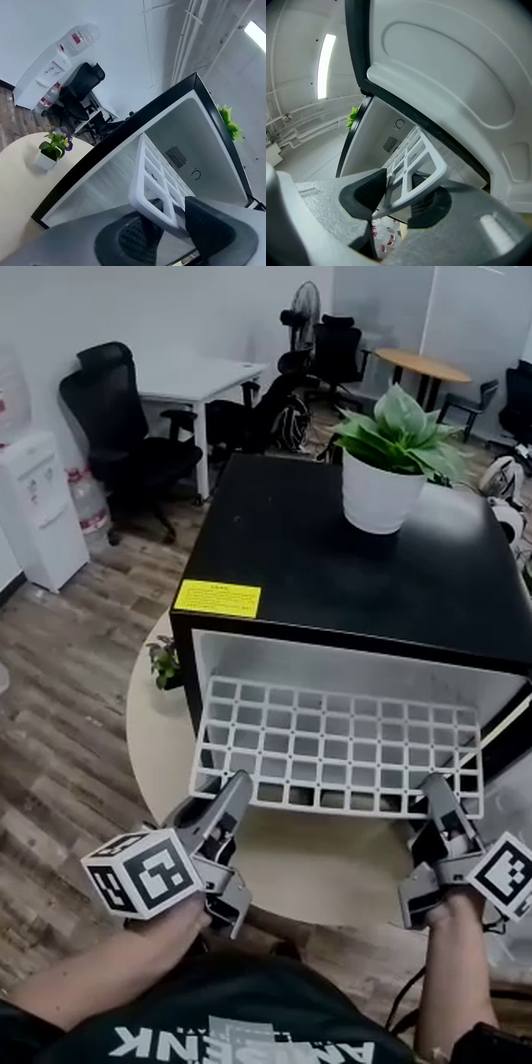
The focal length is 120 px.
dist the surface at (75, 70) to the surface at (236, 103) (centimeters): 399
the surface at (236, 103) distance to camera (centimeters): 256
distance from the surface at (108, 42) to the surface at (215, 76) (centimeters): 301
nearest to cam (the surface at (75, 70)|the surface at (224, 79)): surface at (75, 70)
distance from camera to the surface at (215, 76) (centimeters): 275
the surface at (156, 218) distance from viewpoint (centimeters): 7
